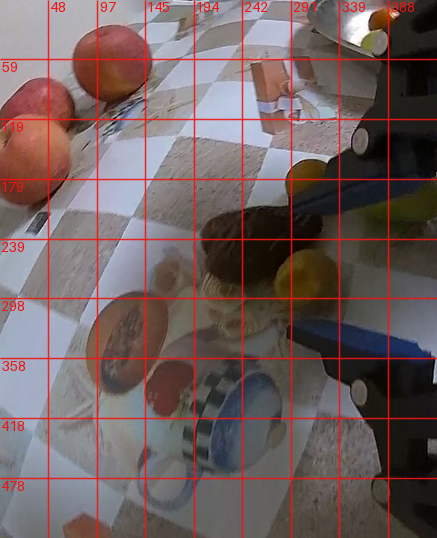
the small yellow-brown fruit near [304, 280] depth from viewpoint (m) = 0.128
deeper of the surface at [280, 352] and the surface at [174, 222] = surface at [174, 222]
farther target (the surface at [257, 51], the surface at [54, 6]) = surface at [54, 6]
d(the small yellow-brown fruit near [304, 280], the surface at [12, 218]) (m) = 0.242
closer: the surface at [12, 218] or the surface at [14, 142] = surface at [14, 142]
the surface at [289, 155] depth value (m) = 0.184
